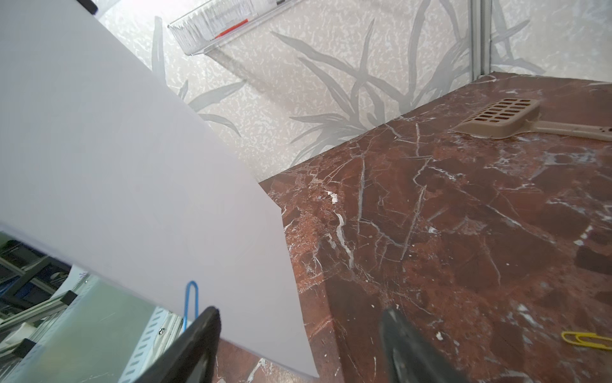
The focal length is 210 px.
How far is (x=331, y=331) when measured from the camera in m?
0.24

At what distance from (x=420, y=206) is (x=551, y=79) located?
15.22 inches

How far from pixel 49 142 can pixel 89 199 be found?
25 mm

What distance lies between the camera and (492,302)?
0.657 feet

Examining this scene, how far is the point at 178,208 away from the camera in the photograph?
0.13m

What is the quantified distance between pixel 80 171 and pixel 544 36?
2.376ft

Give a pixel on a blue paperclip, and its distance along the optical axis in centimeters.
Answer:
(190,300), 10.4 centimeters

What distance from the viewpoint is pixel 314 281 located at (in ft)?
0.99

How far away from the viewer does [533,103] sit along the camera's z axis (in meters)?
0.35

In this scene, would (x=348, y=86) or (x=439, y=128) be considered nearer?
(x=439, y=128)

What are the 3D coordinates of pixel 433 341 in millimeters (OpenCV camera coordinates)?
(124, 127, 198)

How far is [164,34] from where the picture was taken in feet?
1.77

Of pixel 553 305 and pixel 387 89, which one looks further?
pixel 387 89

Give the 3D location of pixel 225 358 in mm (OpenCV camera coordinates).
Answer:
(-94, 196, 274)

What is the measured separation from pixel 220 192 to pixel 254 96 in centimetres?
49.7

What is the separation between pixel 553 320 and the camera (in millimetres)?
175

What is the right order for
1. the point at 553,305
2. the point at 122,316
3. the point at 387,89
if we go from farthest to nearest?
the point at 387,89
the point at 122,316
the point at 553,305

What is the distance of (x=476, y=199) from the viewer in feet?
0.95

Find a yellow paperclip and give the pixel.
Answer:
(586, 340)
